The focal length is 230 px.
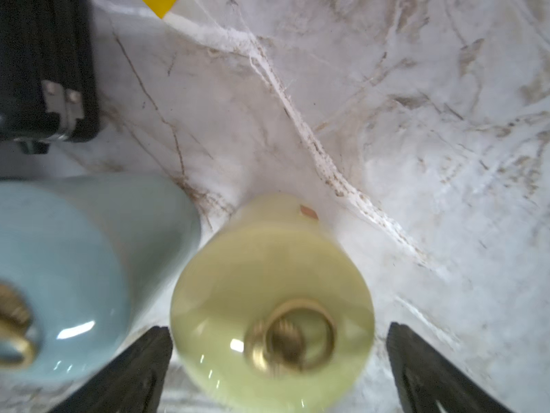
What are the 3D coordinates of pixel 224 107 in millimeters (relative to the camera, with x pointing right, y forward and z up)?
(-34, 157, 63)

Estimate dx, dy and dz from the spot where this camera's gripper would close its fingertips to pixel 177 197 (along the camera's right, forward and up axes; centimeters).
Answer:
(-6.7, 5.9, 5.6)

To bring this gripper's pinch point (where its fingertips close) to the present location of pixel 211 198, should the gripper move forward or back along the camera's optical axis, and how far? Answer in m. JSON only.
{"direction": "forward", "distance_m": 0.074}

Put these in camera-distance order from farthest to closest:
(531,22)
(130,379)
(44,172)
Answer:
(44,172)
(531,22)
(130,379)

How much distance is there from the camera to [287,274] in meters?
0.076

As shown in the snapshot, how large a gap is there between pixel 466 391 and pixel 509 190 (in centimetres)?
16.2

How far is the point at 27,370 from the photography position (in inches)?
3.56

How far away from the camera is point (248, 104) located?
0.513ft

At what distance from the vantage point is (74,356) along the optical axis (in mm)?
91

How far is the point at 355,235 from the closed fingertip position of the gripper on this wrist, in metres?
0.099

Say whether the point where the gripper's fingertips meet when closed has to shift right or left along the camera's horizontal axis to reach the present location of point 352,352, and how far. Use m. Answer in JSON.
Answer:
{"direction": "right", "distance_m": 0.025}

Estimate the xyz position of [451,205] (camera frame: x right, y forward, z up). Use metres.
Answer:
(0.127, 0.163, 0.001)

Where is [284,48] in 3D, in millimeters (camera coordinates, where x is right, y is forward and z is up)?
(6, 149, 95)

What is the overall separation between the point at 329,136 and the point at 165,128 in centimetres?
11.3

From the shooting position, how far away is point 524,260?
0.168 meters

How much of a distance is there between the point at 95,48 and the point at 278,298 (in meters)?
0.189

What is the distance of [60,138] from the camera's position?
0.136m

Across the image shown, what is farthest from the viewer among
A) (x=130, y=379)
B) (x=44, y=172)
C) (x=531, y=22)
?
(x=44, y=172)

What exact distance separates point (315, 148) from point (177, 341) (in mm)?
129

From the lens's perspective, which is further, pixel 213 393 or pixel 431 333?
pixel 431 333

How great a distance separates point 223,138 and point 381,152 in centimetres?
11.0

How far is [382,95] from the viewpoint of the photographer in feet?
0.498

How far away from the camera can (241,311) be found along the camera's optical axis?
7.8cm

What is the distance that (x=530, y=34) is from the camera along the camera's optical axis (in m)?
0.141

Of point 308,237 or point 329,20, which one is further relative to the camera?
point 329,20

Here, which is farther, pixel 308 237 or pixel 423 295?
pixel 423 295

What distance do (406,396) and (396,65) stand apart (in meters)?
0.166
